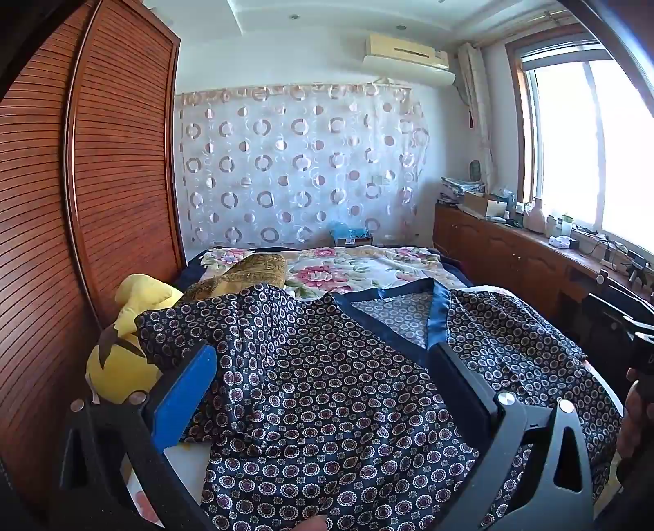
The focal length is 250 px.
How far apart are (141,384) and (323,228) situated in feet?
6.209

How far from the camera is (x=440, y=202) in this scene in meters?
2.107

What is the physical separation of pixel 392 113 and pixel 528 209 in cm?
137.1

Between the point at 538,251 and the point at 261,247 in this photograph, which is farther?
the point at 261,247

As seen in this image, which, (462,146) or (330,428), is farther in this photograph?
(462,146)

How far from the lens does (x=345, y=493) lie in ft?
0.485

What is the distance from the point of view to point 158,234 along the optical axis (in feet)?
3.310

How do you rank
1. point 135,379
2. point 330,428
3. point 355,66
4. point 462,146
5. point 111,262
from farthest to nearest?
point 462,146, point 355,66, point 111,262, point 135,379, point 330,428

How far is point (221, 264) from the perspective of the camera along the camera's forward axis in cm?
120.0

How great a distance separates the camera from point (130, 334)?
0.440 metres

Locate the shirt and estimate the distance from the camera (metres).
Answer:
(327, 388), 0.278 metres

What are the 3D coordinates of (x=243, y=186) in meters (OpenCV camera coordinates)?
(-0.637, -0.743, 1.937)

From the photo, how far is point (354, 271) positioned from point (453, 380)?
1.153 meters

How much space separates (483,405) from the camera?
0.204 ft

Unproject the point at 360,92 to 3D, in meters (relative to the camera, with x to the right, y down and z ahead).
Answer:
(0.333, -1.538, 1.707)

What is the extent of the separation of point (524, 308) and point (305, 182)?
1.891 m

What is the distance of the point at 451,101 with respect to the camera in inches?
68.74

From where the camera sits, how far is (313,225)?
6.964ft
